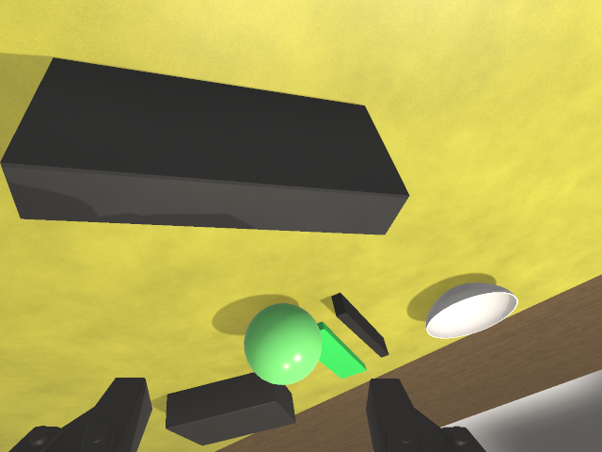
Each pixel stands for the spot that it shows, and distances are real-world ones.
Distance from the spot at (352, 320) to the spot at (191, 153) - 23cm
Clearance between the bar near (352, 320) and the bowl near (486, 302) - 5cm
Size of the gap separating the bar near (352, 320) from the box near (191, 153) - 15cm
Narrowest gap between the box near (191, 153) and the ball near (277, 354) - 14cm
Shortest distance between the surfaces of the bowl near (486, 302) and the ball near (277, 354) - 10cm
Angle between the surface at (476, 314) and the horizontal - 45 degrees
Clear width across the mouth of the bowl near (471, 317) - 8cm
